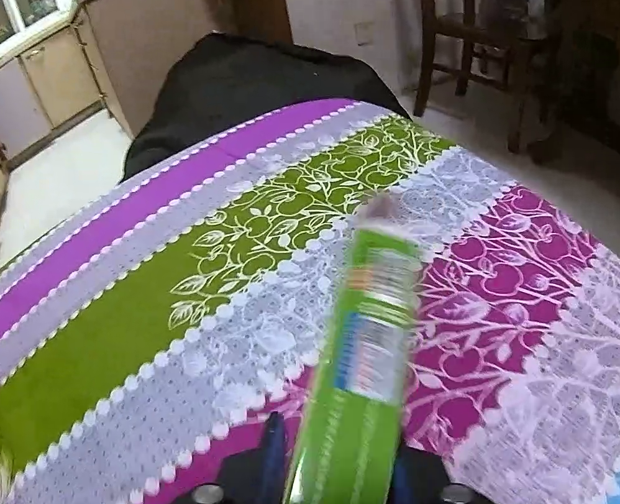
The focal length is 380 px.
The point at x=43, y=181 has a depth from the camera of 171.4 cm.
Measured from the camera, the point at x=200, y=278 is 17.8 cm away.
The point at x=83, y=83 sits 213.8 cm from the camera.
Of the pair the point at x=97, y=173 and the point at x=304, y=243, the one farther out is the point at x=97, y=173.
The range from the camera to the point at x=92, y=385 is 14.4 cm.
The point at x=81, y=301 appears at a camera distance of 18.2 cm.
